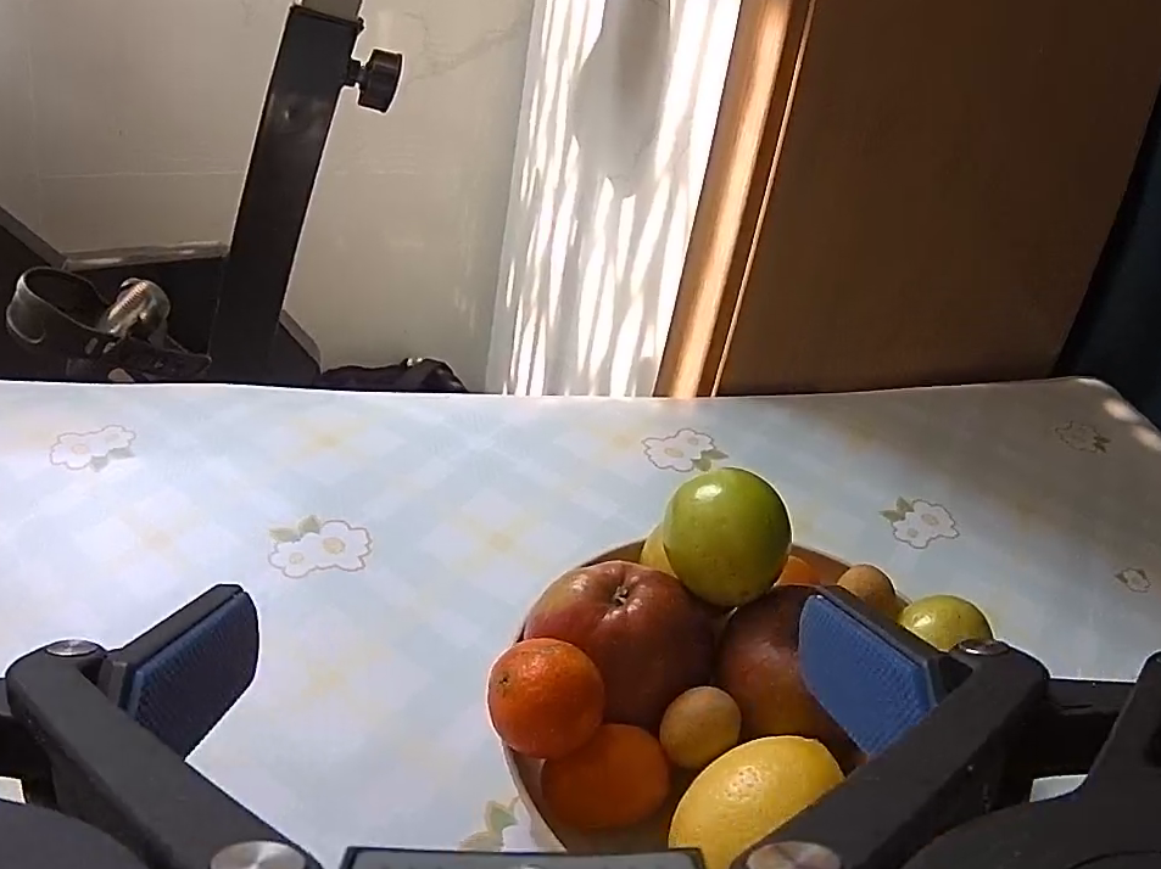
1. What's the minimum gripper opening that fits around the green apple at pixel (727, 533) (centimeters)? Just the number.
4.5
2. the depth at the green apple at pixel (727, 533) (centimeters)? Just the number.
30.1
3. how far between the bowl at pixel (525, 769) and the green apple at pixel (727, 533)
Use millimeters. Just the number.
104
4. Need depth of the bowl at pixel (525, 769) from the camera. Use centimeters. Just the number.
27.7
